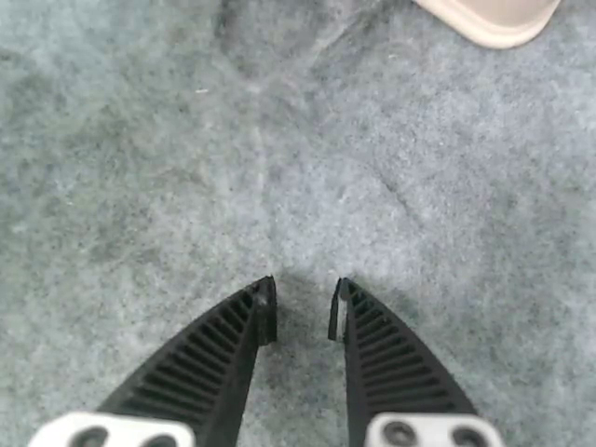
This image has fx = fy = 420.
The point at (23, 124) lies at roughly 12 cm from the camera.
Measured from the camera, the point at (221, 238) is 13 cm away.
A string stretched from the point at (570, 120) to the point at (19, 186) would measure 17 cm.
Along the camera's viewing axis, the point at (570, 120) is 14 cm out.
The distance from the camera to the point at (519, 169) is 14 cm.
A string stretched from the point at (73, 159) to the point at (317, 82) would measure 8 cm.
